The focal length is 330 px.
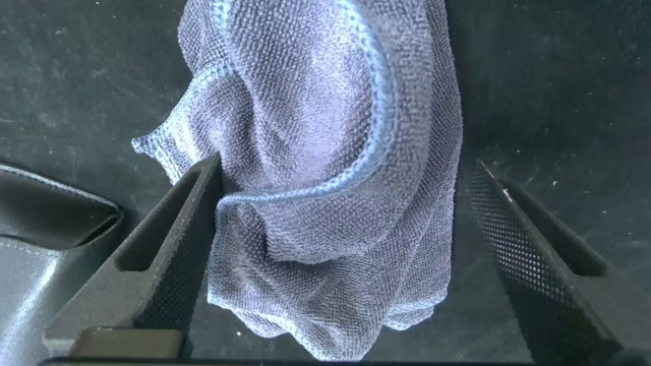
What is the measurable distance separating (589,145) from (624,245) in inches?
2.23

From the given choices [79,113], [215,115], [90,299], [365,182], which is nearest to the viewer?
[90,299]

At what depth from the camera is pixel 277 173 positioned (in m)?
0.11

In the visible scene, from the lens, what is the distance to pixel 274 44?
9.8 cm

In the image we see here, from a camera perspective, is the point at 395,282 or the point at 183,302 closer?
the point at 183,302

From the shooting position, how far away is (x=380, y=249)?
120 mm

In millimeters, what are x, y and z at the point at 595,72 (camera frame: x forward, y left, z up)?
(125, -104, 44)

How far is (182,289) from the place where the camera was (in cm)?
8.9

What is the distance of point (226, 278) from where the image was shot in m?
0.12

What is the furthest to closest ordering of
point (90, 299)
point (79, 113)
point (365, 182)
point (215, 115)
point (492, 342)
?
point (492, 342) > point (79, 113) > point (215, 115) > point (365, 182) > point (90, 299)

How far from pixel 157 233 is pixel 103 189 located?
8.8 cm

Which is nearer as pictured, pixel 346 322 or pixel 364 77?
pixel 364 77

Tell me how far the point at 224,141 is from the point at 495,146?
11.0cm

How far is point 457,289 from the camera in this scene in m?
0.17

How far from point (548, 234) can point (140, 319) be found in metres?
0.10

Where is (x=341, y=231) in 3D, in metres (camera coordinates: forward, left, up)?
(0.107, -0.006, -0.014)

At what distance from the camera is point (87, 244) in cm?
13.6

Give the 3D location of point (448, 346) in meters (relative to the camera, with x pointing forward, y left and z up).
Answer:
(0.184, -0.070, -0.089)

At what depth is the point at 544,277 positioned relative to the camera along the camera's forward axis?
0.271 ft

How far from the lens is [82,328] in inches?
2.60

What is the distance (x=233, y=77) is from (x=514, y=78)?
106 millimetres

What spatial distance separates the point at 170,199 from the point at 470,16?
0.399 feet

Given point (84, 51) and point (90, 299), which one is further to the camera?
point (84, 51)
